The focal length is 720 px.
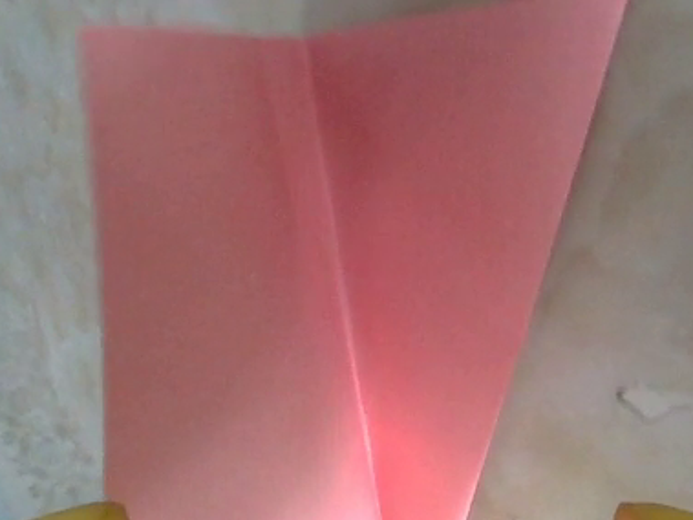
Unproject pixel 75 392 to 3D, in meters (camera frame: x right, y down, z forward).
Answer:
(-0.144, 0.071, 0.385)

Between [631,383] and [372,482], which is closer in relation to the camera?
[631,383]

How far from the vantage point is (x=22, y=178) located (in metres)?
0.336

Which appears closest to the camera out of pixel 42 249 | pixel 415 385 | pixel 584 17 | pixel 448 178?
pixel 584 17

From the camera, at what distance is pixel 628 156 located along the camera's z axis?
0.118m

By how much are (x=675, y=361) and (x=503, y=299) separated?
0.114ft

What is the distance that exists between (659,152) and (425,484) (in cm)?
9.9

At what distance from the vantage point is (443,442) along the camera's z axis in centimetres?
16.7

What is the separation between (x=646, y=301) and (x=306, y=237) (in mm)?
68

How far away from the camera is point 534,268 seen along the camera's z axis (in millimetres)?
138

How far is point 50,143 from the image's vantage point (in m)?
0.298

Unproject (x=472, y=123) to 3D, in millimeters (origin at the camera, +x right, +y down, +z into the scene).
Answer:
(24, -26, 135)

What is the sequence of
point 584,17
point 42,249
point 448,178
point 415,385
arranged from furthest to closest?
point 42,249, point 415,385, point 448,178, point 584,17

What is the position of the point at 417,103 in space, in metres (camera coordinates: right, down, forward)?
(0.014, -0.031, 0.142)

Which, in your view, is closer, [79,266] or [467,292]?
[467,292]

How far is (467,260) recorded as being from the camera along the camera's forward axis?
0.145 meters

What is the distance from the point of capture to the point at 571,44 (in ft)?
0.388

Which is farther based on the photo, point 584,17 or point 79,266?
point 79,266

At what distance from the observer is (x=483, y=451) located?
0.543ft

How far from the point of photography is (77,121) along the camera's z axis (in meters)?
0.270

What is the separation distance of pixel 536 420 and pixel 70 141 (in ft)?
0.697

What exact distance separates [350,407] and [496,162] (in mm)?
68

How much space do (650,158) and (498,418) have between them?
0.070m
